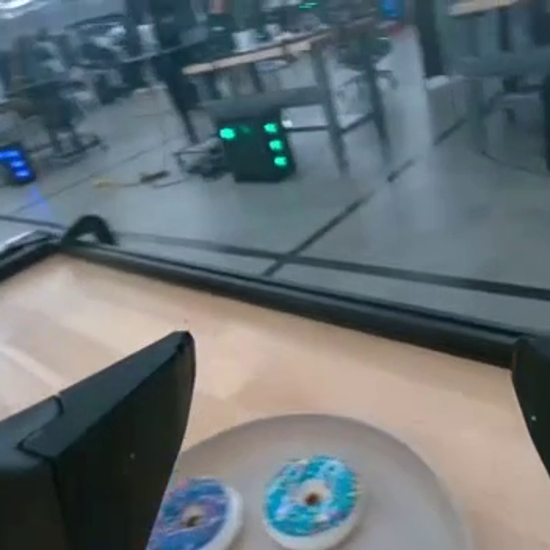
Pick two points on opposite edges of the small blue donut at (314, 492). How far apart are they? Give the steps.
True size: about 4.7 cm
Opposite edges: (265, 496), (358, 496)
Apparent size = 358 - 265 = 93 px
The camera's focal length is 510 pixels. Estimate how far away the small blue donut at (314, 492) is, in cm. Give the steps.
Distance = focal length * true size / apparent size = 510 * 4.7 / 93 = 25.8 cm
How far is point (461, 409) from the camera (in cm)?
29.2
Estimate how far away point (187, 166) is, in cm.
410.9
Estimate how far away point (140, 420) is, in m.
0.078
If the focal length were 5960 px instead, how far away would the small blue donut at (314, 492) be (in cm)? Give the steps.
Distance = focal length * true size / apparent size = 5960 * 4.7 / 93 = 301.2 cm
